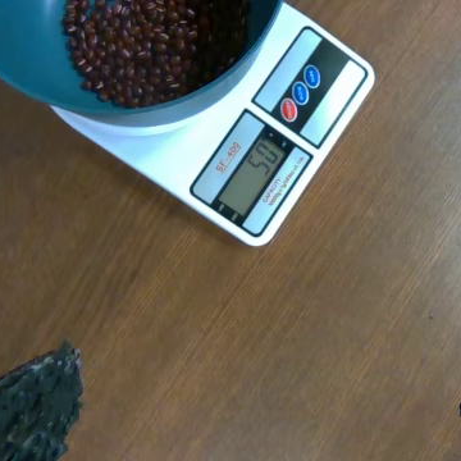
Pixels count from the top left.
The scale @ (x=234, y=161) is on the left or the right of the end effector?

Left.

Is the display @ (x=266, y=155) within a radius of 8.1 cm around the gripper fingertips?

Nope.

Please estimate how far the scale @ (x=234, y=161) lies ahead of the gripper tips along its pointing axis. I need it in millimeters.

Approximately 197 mm.

